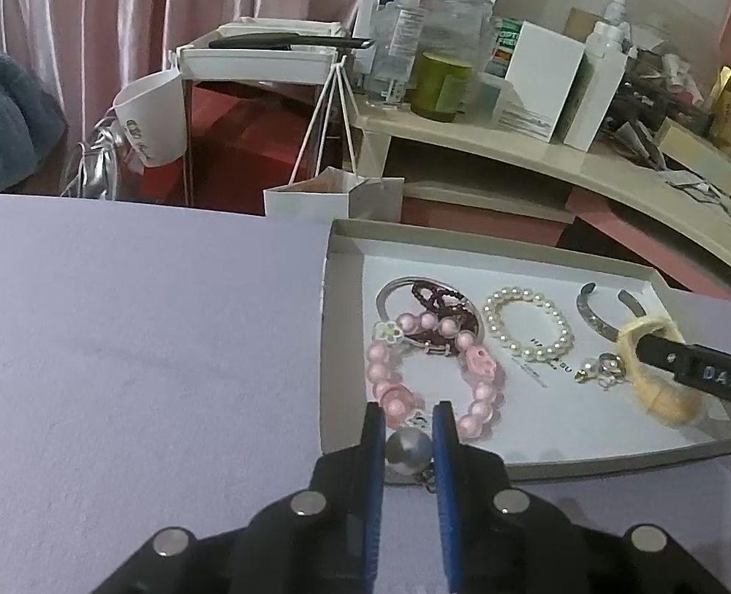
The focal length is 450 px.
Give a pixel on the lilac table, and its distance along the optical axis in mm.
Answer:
[82,342], 234 mm

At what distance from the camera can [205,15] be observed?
0.760 m

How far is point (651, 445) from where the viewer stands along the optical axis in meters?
0.238

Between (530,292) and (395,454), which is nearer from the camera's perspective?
(395,454)

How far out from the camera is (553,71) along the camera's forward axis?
2.007 feet

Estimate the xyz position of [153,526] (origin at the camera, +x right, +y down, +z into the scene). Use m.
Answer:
(-0.098, 0.101, 0.167)

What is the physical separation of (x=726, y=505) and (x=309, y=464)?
0.891 ft

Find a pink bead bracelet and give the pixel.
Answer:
(485,408)

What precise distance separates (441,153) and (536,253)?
440 millimetres

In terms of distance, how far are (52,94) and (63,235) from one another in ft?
2.669

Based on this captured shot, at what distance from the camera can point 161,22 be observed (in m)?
0.729

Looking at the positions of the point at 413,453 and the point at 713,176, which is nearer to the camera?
the point at 413,453

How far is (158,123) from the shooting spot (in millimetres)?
484

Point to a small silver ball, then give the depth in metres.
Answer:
(409,450), 0.119 metres

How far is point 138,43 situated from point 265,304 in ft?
2.639

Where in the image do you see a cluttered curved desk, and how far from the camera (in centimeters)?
(631,174), 68.7 centimeters

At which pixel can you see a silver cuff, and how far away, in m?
(594, 320), 0.314 m

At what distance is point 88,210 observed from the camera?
1.082 ft

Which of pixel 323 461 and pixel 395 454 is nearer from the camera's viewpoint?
pixel 323 461

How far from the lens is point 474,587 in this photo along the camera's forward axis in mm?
64

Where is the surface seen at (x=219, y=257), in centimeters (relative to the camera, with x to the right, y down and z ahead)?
(-10.5, -2.9, 31.1)

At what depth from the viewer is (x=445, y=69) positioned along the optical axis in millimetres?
581

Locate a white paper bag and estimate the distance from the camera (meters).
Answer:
[338, 196], 0.558 meters
